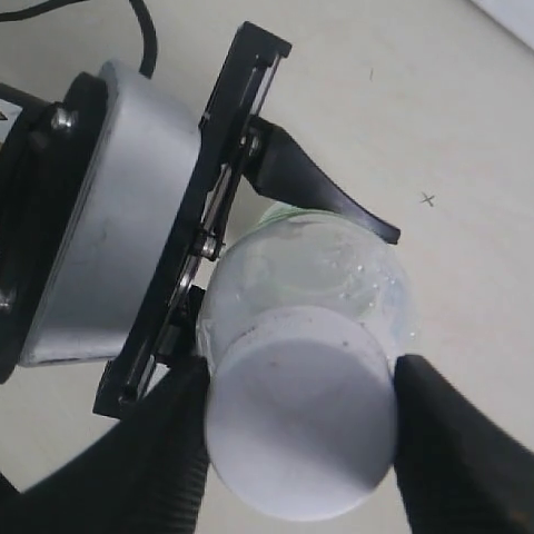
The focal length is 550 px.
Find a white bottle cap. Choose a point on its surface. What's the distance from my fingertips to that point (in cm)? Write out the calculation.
Where the fingertips would meet: at (304, 399), depth ≈ 12.0 cm
White bottle cap: at (302, 411), depth ≈ 10.4 cm
Ahead = object depth − fingertip depth = 10.4 − 12.0 = -1.6 cm
Right of the fingertips ≈ -0.1 cm
Down from the fingertips ≈ -0.2 cm
Straight-line distance = √(ahead² + right² + down²) = √((-1.6)² + (-0.1)² + (-0.2)²) = 1.6 cm
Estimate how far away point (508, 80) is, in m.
0.32
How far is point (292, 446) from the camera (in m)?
0.10
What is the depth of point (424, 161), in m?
0.33
